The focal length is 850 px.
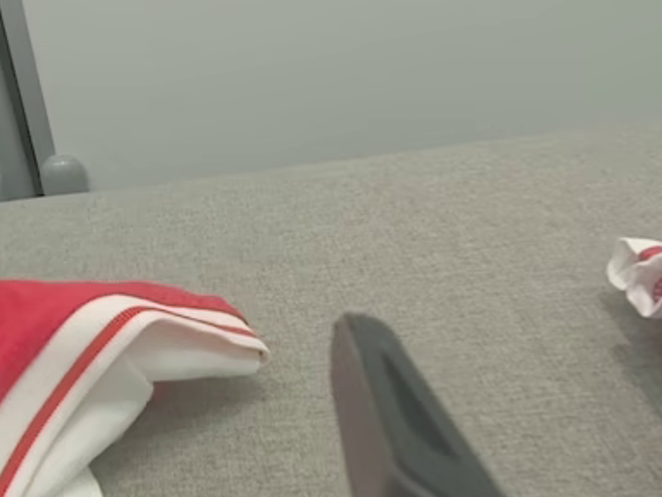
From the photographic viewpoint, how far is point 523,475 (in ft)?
0.79

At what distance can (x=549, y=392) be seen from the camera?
269 mm

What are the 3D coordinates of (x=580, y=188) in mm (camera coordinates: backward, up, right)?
(-389, 25, 101)

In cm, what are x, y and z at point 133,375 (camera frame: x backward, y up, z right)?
(-22.2, -3.4, -5.3)

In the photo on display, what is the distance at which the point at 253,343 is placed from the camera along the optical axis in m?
0.25

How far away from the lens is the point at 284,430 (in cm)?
25.2

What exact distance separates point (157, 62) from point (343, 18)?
15.2 centimetres

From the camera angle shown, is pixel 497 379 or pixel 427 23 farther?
pixel 427 23

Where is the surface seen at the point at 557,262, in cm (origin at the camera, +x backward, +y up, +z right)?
(-33.2, -0.5, 7.9)

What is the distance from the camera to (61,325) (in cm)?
20.9

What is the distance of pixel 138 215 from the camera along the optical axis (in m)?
0.38

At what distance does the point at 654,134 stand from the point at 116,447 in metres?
0.31

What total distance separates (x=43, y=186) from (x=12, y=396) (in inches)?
22.19

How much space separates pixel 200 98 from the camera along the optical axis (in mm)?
710

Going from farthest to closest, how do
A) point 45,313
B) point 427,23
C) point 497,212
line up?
point 427,23, point 497,212, point 45,313

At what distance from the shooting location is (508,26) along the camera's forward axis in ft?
2.38

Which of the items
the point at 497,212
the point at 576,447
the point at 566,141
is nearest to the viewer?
the point at 576,447

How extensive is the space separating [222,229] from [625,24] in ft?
1.64

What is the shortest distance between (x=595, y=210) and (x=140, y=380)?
0.22 metres

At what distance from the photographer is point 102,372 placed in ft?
0.70

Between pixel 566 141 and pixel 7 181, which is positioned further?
pixel 7 181

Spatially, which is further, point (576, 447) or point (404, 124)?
point (404, 124)
